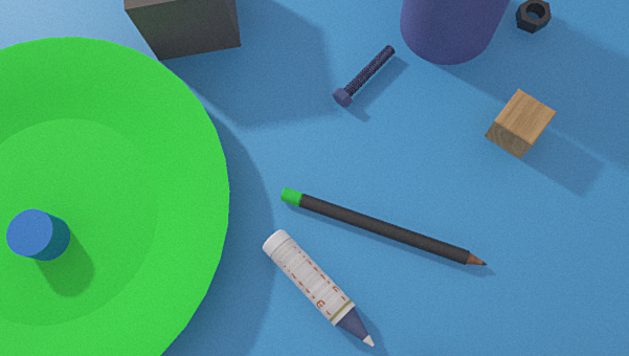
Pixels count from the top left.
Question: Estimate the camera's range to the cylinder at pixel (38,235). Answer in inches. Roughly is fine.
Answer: ~12 in.

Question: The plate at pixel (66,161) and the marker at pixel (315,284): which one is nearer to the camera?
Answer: The marker.

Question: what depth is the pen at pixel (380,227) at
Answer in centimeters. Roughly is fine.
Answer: ~32 cm.

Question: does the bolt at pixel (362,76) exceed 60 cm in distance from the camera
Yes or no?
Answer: No.

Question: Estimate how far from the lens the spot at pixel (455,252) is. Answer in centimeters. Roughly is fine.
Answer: ~31 cm.

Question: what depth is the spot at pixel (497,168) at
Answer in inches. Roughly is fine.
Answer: ~13 in.

